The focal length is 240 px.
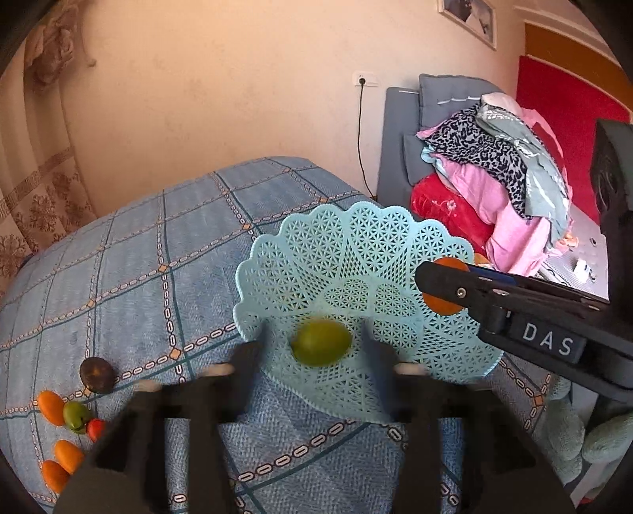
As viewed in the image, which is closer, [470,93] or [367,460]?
[367,460]

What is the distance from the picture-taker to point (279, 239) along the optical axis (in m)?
0.226

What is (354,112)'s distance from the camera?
3.955 ft

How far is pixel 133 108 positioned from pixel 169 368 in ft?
3.574

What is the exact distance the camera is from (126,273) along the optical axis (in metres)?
0.262

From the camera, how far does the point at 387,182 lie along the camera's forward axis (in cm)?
153.0

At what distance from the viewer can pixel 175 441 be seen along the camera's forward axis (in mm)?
131

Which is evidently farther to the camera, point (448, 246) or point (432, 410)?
point (448, 246)

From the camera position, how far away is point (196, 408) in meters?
0.056

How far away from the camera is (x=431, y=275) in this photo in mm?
128

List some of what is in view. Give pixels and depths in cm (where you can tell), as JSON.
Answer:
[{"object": "blue patterned bedspread", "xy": [139, 257], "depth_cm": 28.5}, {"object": "pale blue lattice basket", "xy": [356, 245], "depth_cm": 26.0}, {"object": "green tomato", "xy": [321, 342]}]

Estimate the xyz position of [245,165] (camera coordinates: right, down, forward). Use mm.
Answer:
(-151, -212, 497)

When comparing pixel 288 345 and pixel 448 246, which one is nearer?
pixel 288 345

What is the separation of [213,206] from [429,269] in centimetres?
34.6

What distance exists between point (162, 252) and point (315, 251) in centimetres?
21.6

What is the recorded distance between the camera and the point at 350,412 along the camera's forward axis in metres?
0.102

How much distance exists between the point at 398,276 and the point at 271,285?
130 millimetres

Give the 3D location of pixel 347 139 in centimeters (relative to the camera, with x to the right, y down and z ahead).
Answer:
(20.1, -72.2, 130.5)
